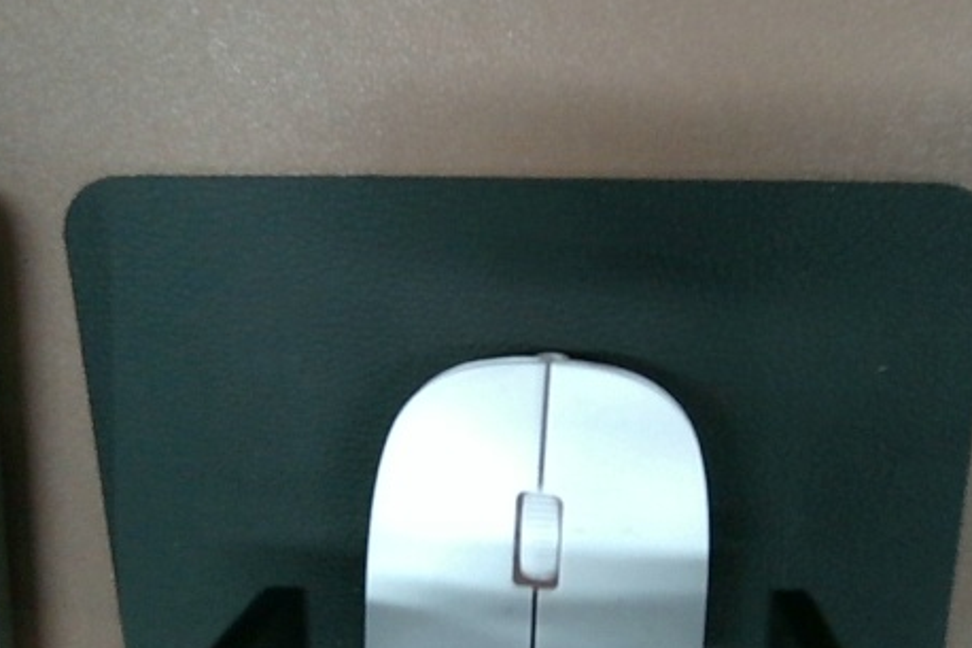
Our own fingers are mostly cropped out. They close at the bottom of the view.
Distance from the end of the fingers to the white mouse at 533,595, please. 2.9 cm
